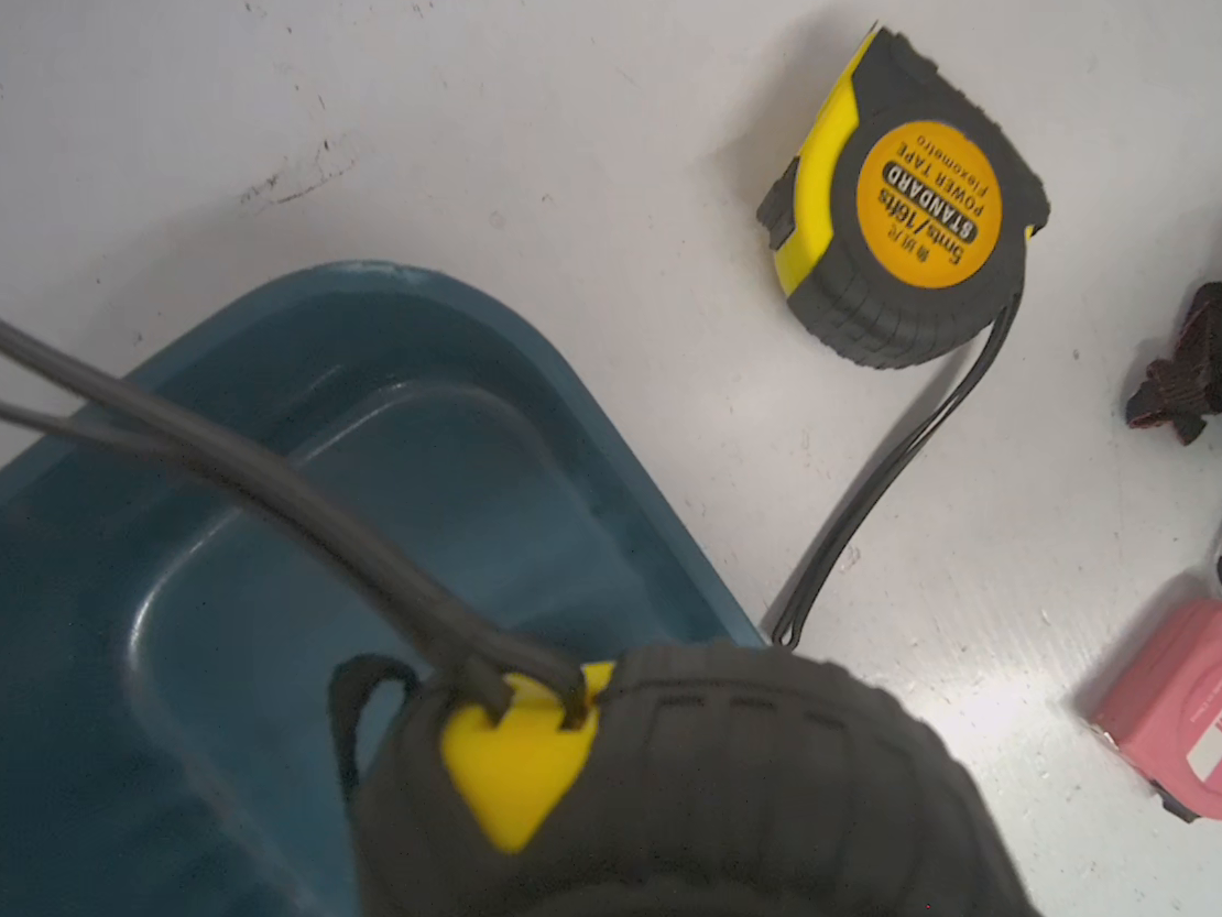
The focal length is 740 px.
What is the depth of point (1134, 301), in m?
0.243
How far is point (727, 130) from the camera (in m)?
0.229
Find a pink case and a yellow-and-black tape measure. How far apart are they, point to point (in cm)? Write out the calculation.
Pink case: at (1204, 716), depth ≈ 23.3 cm
Yellow-and-black tape measure: at (904, 210), depth ≈ 19.9 cm
Offset across the image ≈ 17.2 cm
Depth offset = 23.3 - 19.9 = 3.4 cm
Total distance = √(offset across the image² + depth offset²) = √(17.2² + 3.4²) = 17.5 cm
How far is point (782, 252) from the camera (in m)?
0.217
